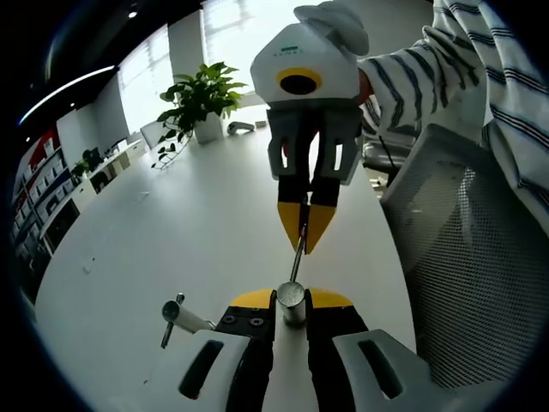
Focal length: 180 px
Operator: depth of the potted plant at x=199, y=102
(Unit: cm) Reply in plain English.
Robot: In this image, the depth of the potted plant at x=199, y=102 is roughly 56.4cm.
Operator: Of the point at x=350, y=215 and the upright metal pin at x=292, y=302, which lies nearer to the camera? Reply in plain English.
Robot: Between the point at x=350, y=215 and the upright metal pin at x=292, y=302, the lens is nearest to the upright metal pin at x=292, y=302.
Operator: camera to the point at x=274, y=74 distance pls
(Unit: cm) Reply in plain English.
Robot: The point at x=274, y=74 has a depth from the camera of 8.9cm.
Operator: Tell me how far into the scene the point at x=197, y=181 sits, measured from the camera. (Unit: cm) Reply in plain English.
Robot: In this image, the depth of the point at x=197, y=181 is roughly 41.1cm.
